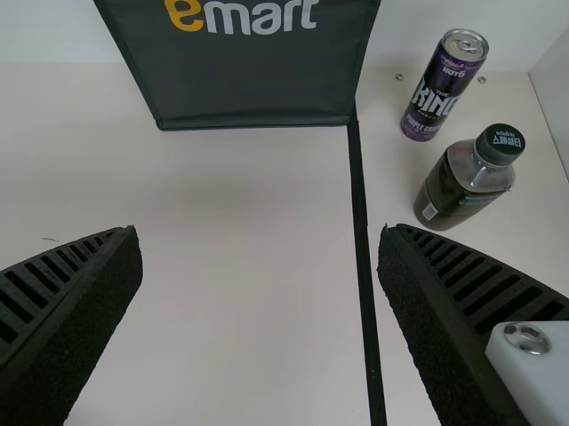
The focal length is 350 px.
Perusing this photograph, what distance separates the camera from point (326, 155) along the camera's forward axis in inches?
20.25

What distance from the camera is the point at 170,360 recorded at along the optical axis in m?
0.39

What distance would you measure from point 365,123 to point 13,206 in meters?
0.52

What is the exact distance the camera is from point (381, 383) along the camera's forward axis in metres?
0.39

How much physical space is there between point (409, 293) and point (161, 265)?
15.76 inches

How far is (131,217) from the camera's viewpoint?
46.7 centimetres

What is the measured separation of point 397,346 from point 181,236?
0.30m

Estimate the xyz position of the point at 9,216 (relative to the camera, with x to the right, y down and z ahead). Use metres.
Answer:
(-0.372, 0.005, 0.466)

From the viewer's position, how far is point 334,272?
0.44 m

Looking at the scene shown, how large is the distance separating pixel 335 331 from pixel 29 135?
1.725 feet

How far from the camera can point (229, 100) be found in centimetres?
47.7

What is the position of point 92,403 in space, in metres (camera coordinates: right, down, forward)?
(-0.209, 0.207, 0.374)

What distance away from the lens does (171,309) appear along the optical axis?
1.370 feet

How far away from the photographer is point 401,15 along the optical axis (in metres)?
0.51

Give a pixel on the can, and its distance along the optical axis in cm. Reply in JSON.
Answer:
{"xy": [441, 84], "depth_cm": 42.8}

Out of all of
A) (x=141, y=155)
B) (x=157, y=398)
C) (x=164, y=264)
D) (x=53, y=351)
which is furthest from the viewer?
(x=141, y=155)

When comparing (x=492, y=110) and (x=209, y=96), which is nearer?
(x=209, y=96)

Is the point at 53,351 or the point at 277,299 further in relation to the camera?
the point at 277,299
